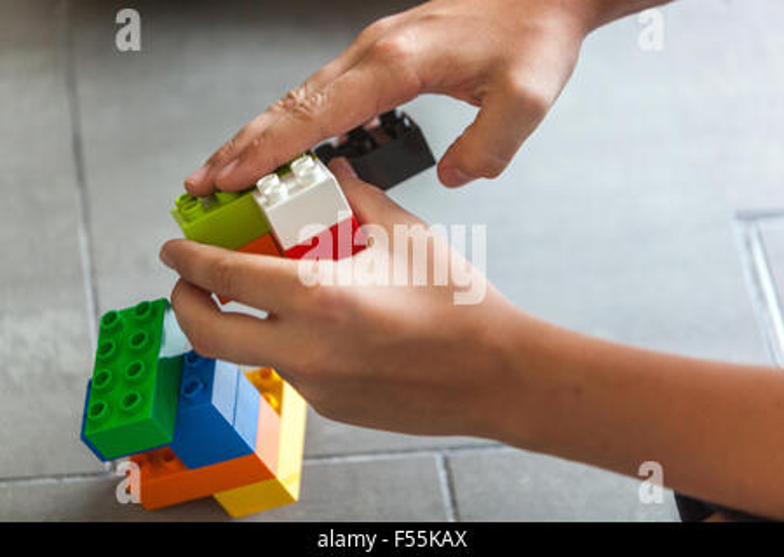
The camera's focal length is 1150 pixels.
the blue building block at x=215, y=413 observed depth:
0.434 metres
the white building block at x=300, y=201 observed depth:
0.407 metres
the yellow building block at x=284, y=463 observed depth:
0.482 metres
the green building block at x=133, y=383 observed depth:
0.427 metres
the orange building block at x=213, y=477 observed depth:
0.464 metres
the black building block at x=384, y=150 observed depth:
0.542 metres
